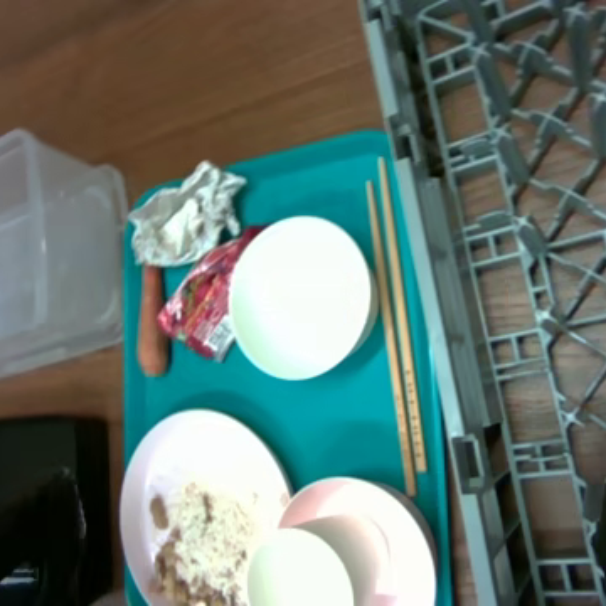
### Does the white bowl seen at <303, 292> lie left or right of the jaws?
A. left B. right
A

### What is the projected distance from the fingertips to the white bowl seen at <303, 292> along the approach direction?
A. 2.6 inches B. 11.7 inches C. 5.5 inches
B

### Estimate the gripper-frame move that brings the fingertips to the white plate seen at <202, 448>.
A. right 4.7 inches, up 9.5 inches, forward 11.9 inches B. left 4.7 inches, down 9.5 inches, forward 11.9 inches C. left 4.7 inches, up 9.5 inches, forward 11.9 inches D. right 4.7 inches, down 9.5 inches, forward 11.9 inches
B

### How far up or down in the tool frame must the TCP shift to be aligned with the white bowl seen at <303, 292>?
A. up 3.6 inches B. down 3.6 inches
B

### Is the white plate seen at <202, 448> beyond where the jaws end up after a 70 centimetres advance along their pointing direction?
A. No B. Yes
A

